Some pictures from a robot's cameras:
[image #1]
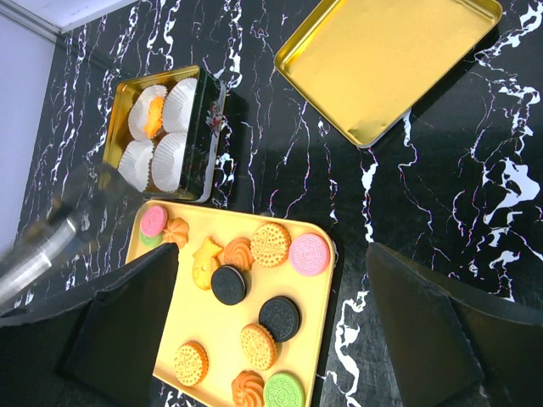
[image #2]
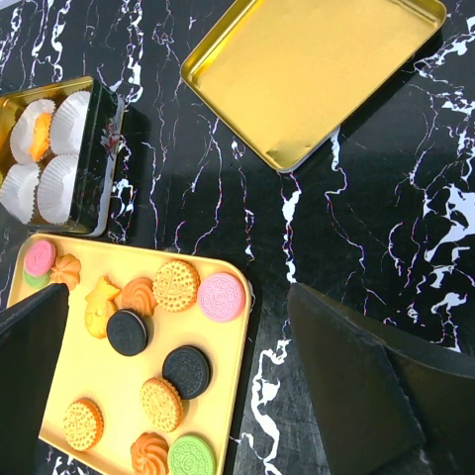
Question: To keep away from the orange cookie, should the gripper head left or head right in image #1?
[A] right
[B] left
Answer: [A] right

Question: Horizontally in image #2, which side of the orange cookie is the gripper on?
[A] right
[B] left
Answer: [A] right

